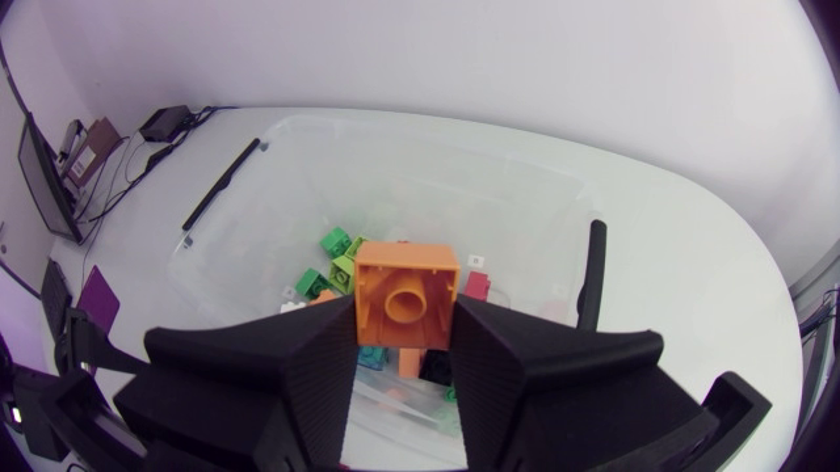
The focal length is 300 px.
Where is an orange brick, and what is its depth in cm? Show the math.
Pixel: (407, 270)
Edge pixels: (354, 292), (454, 297)
Span in pixels = √((454 − 354)² + (297 − 292)²) = 100 px
Physical span ≈ 3.2 cm
Distance from the camera = focal length × physical span / span in pixels = 300 × 3.2 / 100 = 9.6 cm
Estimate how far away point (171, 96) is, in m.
0.727
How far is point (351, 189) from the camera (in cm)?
28.8
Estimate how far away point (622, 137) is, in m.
0.407
